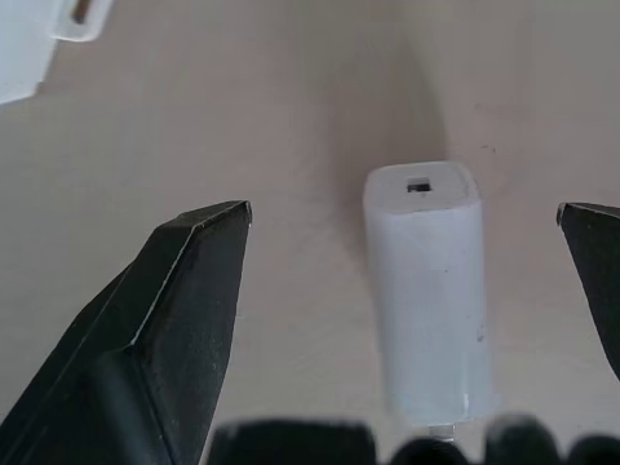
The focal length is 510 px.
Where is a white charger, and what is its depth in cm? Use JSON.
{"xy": [428, 291], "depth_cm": 10.5}
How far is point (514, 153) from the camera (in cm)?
13.0
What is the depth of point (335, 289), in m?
0.14
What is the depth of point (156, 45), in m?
0.13
